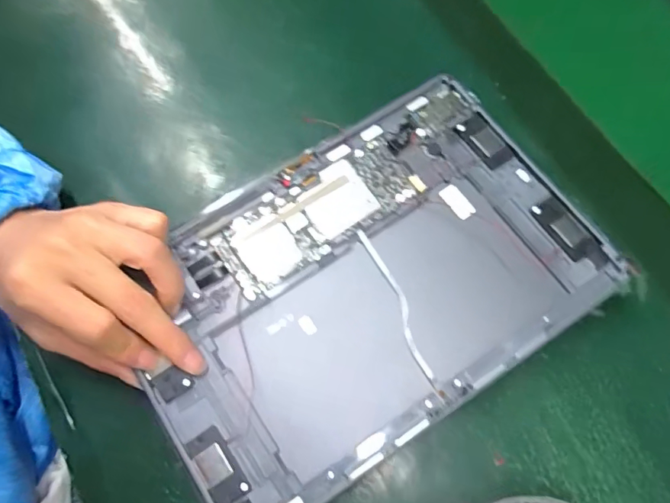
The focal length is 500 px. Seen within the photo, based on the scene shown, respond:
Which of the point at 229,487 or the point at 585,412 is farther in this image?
the point at 585,412

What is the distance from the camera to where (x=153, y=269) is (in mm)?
241

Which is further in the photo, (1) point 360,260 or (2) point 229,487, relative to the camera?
(1) point 360,260

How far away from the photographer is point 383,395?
0.263 metres

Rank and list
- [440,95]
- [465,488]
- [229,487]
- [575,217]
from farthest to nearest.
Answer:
1. [440,95]
2. [575,217]
3. [465,488]
4. [229,487]

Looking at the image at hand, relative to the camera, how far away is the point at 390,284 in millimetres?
284

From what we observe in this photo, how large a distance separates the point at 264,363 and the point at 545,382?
16.0 centimetres

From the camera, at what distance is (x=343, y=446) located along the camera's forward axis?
252mm

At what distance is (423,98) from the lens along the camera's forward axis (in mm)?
328

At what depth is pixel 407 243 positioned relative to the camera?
0.962 ft

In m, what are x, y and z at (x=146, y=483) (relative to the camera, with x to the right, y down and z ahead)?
(-0.104, 0.128, 0.266)

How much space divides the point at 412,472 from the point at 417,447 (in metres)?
0.013

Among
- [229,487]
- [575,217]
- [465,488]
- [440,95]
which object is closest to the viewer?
[229,487]

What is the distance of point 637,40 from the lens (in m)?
0.470

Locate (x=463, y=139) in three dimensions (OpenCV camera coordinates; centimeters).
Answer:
(7.9, -6.9, 31.7)

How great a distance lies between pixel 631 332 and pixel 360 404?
0.167 meters

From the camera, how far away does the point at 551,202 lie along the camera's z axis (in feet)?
0.984

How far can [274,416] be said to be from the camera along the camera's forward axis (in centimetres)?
25.8

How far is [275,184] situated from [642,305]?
0.229 metres

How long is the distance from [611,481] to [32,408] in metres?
0.410

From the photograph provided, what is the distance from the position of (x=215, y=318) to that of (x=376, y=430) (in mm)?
105

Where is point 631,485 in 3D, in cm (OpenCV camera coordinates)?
(15.9, 12.6, 26.8)
